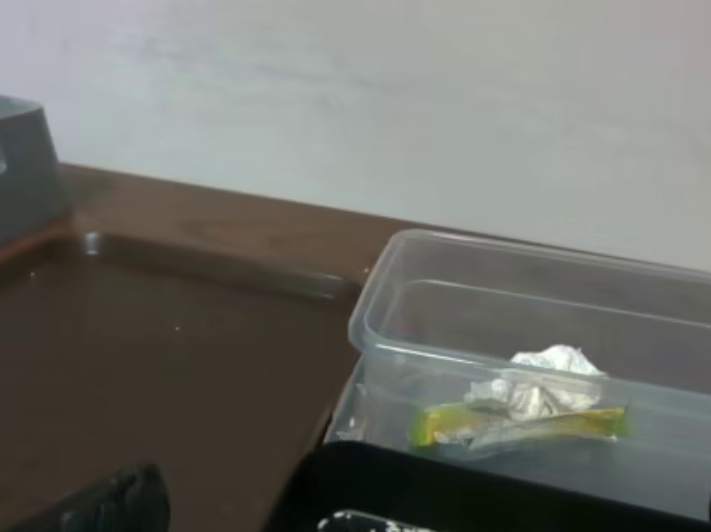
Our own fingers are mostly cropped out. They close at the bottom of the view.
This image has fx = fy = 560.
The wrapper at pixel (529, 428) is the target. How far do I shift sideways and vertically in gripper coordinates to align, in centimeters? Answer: 5.3 to the right, then 11.3 down
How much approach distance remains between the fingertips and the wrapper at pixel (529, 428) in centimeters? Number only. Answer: 17.1
